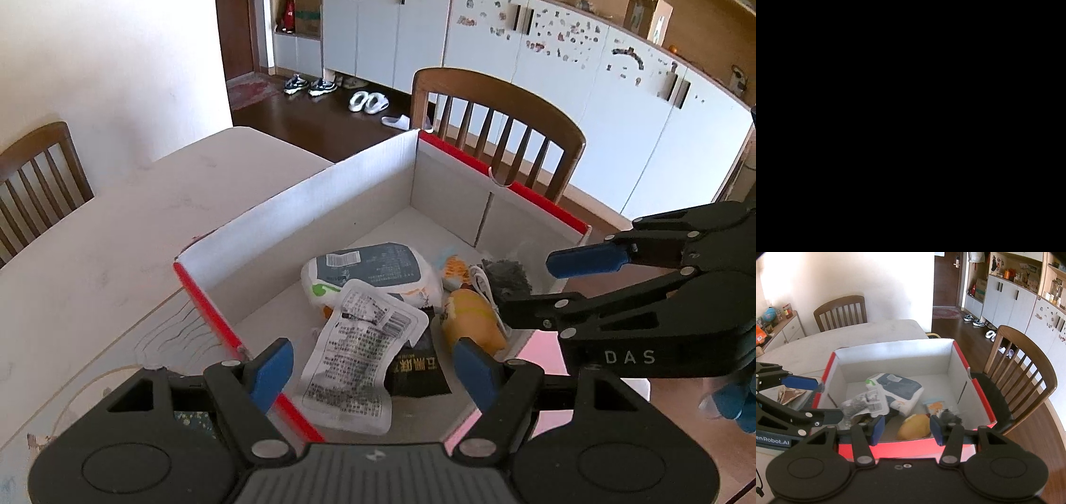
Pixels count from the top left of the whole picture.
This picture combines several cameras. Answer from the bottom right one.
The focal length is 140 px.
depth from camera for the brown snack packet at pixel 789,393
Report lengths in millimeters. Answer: Around 312 millimeters.
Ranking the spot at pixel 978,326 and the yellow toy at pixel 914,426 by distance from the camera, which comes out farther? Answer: It would be the spot at pixel 978,326.
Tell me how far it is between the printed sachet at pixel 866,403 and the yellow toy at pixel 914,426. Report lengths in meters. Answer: It's about 0.09 meters.
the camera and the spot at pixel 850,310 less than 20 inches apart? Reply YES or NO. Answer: NO
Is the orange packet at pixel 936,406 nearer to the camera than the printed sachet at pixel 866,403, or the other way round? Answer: It's the printed sachet.
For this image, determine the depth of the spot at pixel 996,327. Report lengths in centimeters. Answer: Estimated at 181 centimeters.
